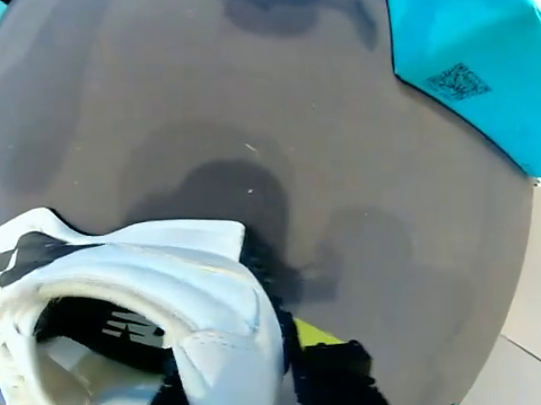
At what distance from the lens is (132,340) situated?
0.10m

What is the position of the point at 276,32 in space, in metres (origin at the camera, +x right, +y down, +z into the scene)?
(0.004, -0.128, 0.144)

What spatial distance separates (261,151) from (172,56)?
9.7 cm

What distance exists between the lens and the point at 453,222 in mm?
170

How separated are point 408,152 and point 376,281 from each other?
0.337ft

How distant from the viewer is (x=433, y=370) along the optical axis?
0.18 meters

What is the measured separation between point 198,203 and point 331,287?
0.349 ft

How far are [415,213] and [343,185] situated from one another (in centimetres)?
6.8

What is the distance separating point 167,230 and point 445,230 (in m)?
0.22

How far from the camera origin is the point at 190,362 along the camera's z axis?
0.06 metres

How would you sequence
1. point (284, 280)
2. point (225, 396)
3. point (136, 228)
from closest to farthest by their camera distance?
1. point (225, 396)
2. point (136, 228)
3. point (284, 280)

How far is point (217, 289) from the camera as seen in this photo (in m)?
0.08

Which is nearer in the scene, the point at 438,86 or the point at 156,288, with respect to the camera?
the point at 156,288

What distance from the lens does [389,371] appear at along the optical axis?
169 millimetres

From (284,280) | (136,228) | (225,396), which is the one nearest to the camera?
(225,396)

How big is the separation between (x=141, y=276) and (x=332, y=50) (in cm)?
18.7

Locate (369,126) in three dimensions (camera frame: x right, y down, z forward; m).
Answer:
(0.071, -0.056, 0.155)

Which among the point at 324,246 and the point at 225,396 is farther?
the point at 324,246

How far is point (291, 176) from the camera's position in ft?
0.49

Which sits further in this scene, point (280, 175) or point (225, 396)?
point (280, 175)

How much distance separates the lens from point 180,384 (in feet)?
0.20

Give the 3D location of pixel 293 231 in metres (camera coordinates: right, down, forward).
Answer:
(0.014, 0.019, 0.151)

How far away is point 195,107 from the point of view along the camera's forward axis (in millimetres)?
140
